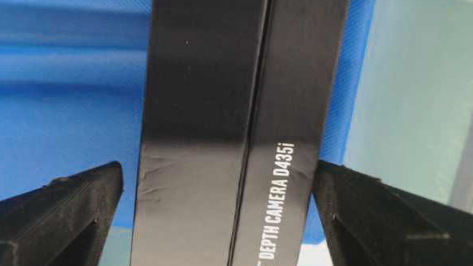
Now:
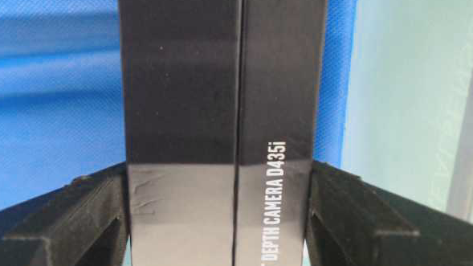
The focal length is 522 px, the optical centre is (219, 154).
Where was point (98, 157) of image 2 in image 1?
[104, 151]
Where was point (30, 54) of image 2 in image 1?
[53, 44]
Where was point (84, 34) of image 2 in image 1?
[108, 31]
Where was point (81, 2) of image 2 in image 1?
[109, 0]
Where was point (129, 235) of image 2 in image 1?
moved
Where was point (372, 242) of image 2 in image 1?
on the gripper
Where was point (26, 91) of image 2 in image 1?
[43, 79]
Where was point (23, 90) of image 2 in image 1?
[40, 78]
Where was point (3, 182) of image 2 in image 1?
[7, 167]
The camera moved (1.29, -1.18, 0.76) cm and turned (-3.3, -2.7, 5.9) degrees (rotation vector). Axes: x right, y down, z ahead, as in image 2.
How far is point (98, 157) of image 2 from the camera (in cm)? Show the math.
Same point in image 1: (104, 151)
Lens distortion: small
With the camera's turn undone = (104, 151) rotated by (3.3, 2.7, -5.9) degrees = (128, 132)
Shift in x = 128 − 98 = 30 px
Pixels from centre = 128 − 219 = -91 px
Depth = (focal length × move right − pixels from centre × move ahead) ÷ shift = (522 × 1.29 − (-91) × 0.76) ÷ 30 = (673.38 − (-69.16)) ÷ 30 = 742.54 ÷ 30 = 24.8 cm
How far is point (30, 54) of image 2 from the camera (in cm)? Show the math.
Same point in image 1: (53, 44)
Lens distortion: small
With the camera's turn undone = (53, 44) rotated by (3.3, 2.7, -5.9) degrees = (66, 31)
Shift in x = 66 − 30 = 36 px
Pixels from centre = 66 − 219 = -153 px
Depth = (focal length × move right − pixels from centre × move ahead) ÷ shift = (522 × 1.29 − (-153) × 0.76) ÷ 36 = (673.38 − (-116.28)) ÷ 36 = 789.66 ÷ 36 = 21.9 cm
